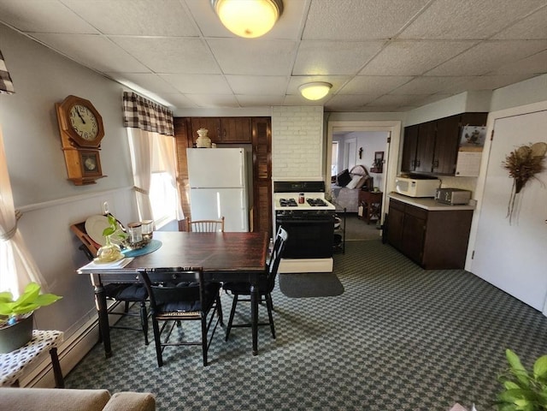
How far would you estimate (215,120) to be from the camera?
12.5ft

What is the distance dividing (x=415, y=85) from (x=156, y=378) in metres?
3.60

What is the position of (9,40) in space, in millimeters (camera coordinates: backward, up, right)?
(-1478, 1035, -1659)

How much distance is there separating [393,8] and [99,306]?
269cm

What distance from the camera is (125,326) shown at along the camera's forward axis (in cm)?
216

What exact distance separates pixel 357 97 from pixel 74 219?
11.0 feet

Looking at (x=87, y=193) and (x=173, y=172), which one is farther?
(x=173, y=172)

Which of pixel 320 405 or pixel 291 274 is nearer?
pixel 320 405

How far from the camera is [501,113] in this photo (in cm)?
268

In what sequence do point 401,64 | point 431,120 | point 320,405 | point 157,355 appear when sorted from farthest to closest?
point 431,120 → point 401,64 → point 157,355 → point 320,405

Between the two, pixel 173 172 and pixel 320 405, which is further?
pixel 173 172

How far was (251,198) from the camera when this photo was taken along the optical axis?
403 centimetres

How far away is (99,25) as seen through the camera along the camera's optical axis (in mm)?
1417

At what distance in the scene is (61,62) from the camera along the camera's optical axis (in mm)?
1840

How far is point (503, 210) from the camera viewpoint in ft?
8.77

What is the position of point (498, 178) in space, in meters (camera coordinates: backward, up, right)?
(-2.72, 0.31, 2.61)

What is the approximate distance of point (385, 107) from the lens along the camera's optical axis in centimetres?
366

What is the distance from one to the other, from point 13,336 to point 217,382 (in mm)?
1164

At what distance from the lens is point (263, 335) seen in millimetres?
2039

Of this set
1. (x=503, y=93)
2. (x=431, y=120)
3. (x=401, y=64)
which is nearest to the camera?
(x=401, y=64)

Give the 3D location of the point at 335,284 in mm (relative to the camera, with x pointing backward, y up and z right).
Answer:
(-2846, -958, 751)

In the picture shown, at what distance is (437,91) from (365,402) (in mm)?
3249

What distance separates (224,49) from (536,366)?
2.26 meters
